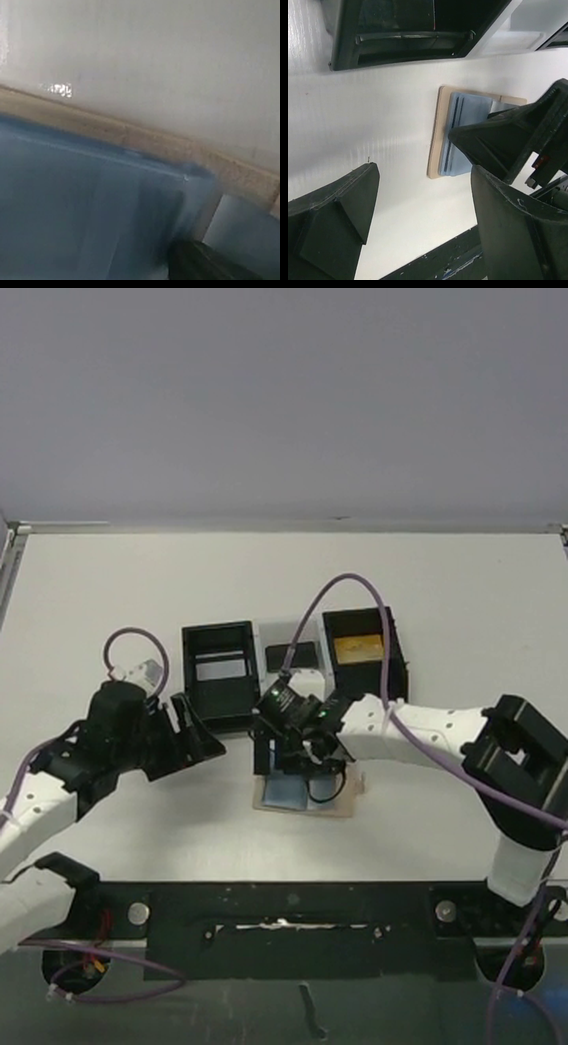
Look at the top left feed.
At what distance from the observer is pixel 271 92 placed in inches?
5.42

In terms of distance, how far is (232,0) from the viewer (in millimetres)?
130

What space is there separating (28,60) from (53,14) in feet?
0.045

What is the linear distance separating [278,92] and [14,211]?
75mm

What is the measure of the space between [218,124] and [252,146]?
11mm

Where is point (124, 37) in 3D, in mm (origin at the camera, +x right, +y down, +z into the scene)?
(-4, -25, 134)

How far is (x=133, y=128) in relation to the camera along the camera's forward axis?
5.60 inches

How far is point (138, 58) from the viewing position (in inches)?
5.34

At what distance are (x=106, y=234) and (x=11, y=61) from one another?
5.3 cm

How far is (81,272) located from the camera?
146 mm

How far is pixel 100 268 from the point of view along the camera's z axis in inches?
5.73

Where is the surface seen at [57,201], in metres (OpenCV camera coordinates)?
(-0.022, 0.016, 0.138)

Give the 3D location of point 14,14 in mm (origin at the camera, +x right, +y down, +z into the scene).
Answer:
(-32, -32, 132)

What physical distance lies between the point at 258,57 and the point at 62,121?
52 mm

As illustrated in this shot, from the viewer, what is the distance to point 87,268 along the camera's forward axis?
0.146 m

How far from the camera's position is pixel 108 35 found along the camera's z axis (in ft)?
0.438

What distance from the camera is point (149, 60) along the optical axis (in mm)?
136

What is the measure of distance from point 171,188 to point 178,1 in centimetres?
4.6
